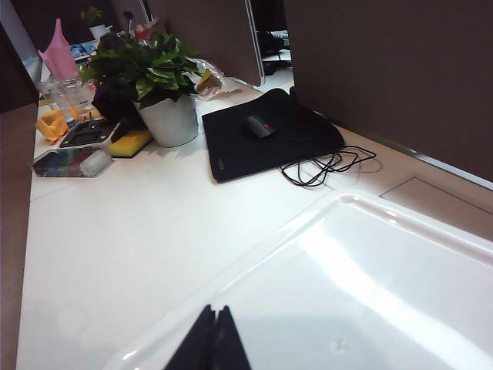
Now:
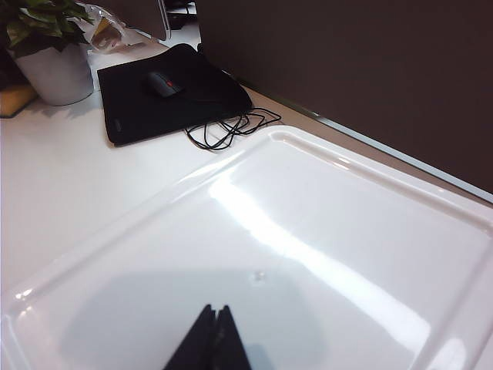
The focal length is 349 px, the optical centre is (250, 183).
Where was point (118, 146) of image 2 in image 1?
[220, 183]
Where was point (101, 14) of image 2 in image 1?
[205, 66]
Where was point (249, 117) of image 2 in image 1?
[341, 155]
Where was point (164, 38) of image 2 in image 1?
[259, 84]
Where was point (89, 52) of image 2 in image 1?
[195, 100]
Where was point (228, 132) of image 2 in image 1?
[321, 169]
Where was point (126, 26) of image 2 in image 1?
[225, 75]
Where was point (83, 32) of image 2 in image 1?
[194, 84]
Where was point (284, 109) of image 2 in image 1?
[378, 145]
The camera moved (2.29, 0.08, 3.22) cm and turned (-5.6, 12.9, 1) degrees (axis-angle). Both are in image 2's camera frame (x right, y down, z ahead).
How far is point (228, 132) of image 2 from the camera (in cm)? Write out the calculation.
Match in image 1: (321, 169)
Lens distortion: small
With the camera's turn undone = (321, 169) rotated by (5.6, -12.9, -1) degrees = (241, 135)
Disparity in x = 241 - 228 = 13 px
Pixels from centre = 241 - 250 = -9 px
Depth = (focal length * move right - pixels from centre * move ahead) / disparity = (349 * 2.29 - (-9) * 3.22) / 13 = (799.21 - (-28.98)) / 13 = 828.19 / 13 = 63.7 cm
